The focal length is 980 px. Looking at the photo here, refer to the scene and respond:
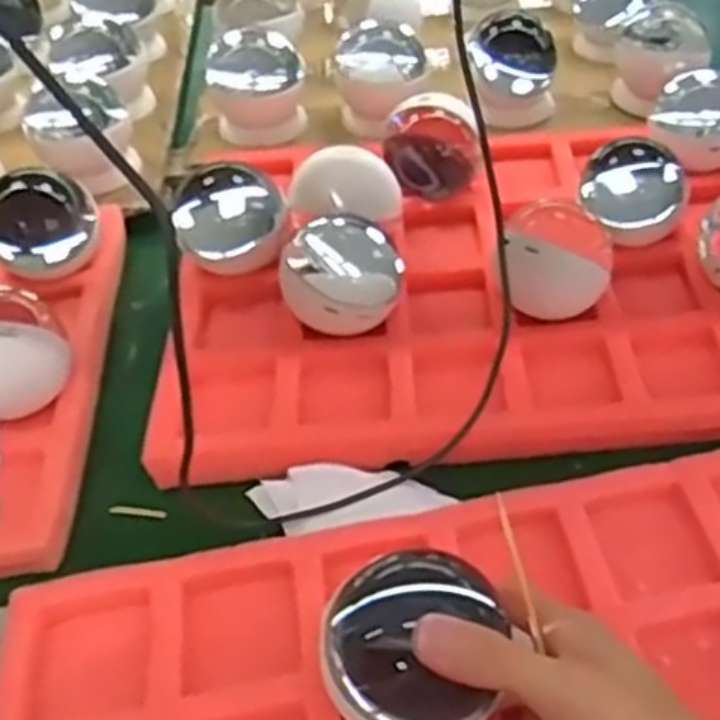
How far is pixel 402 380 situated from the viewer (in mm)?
604

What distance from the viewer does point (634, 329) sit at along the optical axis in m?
0.616

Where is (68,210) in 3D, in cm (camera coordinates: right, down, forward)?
(-19.8, -10.3, 70.8)

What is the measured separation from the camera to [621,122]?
0.800 meters

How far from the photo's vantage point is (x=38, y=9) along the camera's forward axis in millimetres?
956

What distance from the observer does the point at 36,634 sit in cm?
48.2

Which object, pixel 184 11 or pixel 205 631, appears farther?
pixel 184 11

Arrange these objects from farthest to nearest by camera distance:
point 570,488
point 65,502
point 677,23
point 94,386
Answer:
1. point 677,23
2. point 94,386
3. point 65,502
4. point 570,488

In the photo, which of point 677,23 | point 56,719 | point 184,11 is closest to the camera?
point 56,719

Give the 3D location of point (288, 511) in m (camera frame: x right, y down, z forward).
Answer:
(-0.040, 0.086, 0.566)

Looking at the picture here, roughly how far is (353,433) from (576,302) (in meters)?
0.168

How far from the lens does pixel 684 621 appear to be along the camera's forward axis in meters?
0.450

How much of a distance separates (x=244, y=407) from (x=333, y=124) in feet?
1.130

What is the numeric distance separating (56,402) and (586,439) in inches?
12.64

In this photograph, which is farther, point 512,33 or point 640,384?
point 512,33

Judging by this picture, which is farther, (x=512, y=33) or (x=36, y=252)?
(x=512, y=33)

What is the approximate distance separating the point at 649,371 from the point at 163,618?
31.3cm

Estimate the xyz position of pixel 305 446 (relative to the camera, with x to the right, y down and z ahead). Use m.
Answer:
(-0.031, 0.051, 0.580)

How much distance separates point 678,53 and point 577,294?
0.916 ft

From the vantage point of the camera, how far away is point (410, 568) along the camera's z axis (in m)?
0.406

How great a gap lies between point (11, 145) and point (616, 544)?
1.918ft

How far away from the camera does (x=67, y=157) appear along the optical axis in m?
0.785

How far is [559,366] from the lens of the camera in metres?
0.602
